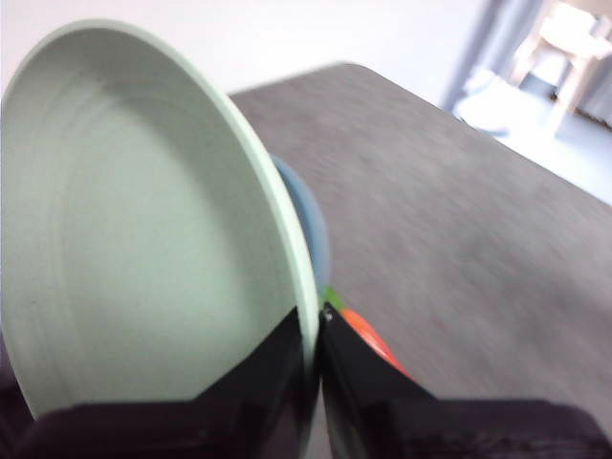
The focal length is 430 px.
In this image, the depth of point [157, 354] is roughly 7.6 in.
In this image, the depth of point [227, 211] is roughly 6.3 in.
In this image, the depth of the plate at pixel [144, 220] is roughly 7.2 in.
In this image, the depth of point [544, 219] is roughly 27.2 in.
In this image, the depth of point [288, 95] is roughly 32.9 in.
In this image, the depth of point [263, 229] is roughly 5.8 in.
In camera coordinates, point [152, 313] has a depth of 7.5 in.
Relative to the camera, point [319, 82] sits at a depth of 35.3 in.
